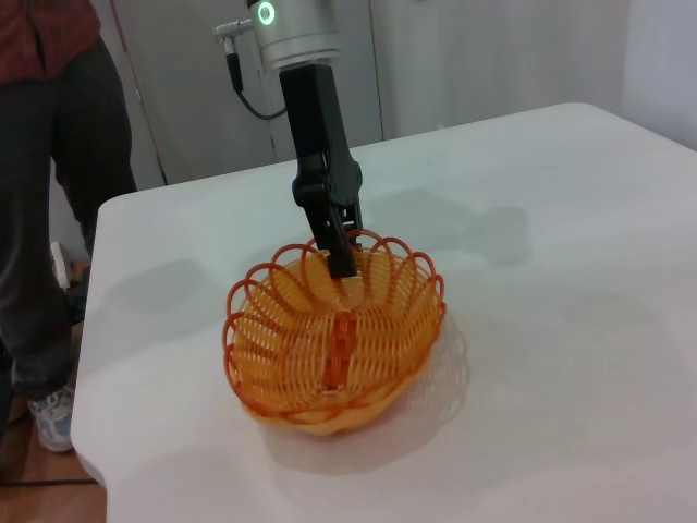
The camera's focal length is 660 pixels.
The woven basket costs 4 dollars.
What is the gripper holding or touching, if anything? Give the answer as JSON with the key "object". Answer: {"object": "woven basket"}
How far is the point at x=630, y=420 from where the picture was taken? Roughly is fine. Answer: The point at x=630, y=420 sits about 39 cm away.
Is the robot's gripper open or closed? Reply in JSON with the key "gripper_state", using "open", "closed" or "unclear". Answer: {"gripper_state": "unclear"}
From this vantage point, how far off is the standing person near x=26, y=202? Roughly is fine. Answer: Roughly 125 cm.
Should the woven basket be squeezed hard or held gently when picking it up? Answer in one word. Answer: Gently
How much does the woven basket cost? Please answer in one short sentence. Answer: The woven basket costs 4 dollars.
